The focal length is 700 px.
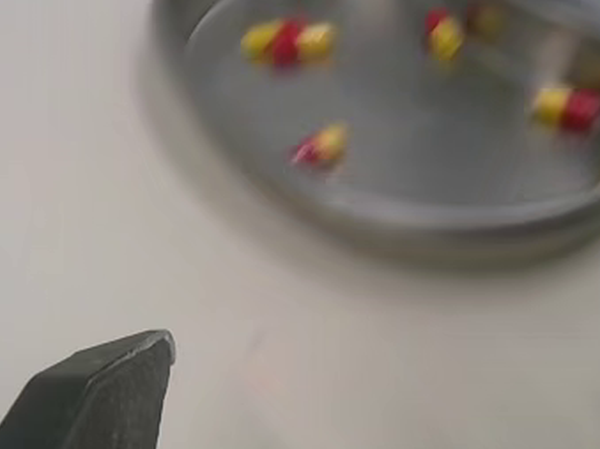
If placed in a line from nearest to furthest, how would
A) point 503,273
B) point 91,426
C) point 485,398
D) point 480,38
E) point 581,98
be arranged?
point 91,426
point 485,398
point 503,273
point 581,98
point 480,38

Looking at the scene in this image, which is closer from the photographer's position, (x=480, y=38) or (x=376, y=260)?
(x=376, y=260)

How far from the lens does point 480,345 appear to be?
6.01 inches

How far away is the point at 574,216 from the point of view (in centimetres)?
15.2

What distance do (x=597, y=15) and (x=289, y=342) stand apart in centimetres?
13.7

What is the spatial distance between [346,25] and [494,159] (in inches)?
3.16

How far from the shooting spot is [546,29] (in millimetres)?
215

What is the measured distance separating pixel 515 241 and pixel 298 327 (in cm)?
5.2

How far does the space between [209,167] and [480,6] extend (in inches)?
4.22

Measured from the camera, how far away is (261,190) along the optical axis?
0.180 metres

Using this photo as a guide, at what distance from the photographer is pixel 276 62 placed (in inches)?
9.01

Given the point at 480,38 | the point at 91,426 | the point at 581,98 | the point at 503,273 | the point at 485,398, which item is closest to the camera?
the point at 91,426

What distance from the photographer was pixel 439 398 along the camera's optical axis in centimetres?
14.4

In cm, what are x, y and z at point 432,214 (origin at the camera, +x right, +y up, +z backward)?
(2.9, 0.2, -15.0)

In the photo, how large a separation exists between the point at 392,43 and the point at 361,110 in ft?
0.119

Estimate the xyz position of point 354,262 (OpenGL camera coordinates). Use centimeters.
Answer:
(1.4, -1.0, -17.2)

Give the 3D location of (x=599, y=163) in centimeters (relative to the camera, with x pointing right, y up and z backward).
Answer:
(8.2, 1.7, -18.6)

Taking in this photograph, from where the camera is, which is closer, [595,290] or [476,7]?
[595,290]

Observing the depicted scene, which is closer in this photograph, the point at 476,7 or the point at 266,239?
the point at 266,239

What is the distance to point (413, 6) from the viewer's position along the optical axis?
0.808ft

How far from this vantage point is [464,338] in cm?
15.4

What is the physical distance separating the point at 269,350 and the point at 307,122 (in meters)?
0.079

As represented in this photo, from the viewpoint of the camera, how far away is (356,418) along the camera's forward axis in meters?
0.142
